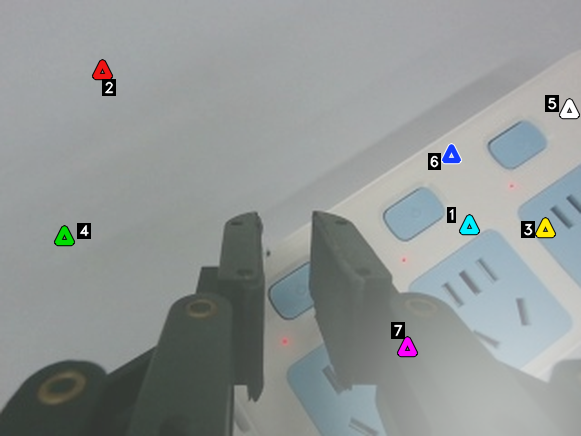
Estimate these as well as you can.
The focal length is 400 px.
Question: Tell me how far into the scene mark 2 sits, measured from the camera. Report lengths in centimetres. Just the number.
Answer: 16.9

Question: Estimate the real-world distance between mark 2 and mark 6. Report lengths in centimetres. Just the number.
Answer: 14.8

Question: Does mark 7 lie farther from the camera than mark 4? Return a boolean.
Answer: false

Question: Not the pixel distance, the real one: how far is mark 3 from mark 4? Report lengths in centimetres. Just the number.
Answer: 16.7

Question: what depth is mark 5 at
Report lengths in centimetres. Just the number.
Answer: 13.7

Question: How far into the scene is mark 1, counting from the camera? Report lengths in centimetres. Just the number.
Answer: 12.5

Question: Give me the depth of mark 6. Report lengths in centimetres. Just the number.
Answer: 13.1

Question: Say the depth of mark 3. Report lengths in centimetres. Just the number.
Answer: 12.5

